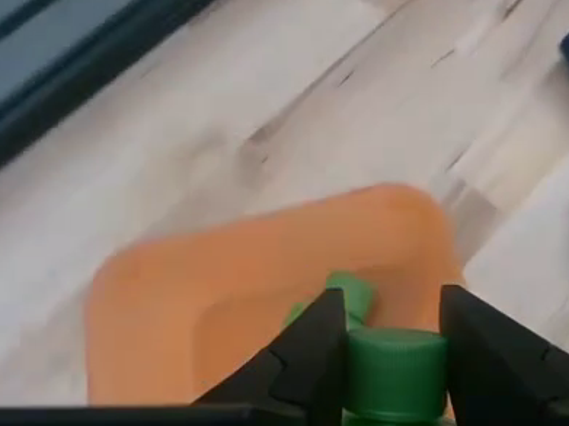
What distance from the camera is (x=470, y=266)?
0.212m

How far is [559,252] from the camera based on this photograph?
20.4 cm

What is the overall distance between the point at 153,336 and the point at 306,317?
0.171 m

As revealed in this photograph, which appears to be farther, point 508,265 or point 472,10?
point 472,10

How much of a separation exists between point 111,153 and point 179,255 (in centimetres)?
7.9

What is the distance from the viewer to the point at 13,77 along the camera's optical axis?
1.053ft

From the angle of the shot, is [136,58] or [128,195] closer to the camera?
[128,195]

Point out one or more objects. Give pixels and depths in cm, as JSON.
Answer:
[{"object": "green bottle", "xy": [392, 404], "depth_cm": 8.4}, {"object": "orange tray", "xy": [248, 303], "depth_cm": 24.1}, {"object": "orange bin", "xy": [205, 316], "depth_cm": 24.4}]

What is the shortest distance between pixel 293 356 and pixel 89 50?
11.22 inches

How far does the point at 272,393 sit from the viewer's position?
6.1 centimetres

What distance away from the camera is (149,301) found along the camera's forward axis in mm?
244

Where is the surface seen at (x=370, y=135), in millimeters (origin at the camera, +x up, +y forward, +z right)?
(41, 250, 47)

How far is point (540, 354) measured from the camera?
0.067m

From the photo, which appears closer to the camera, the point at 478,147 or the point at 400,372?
the point at 400,372

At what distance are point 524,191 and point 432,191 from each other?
4.5cm

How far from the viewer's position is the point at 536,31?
9.97 inches

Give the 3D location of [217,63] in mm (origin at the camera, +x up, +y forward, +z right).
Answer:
(90, 292, -39)

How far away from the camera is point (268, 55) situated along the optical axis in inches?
11.27
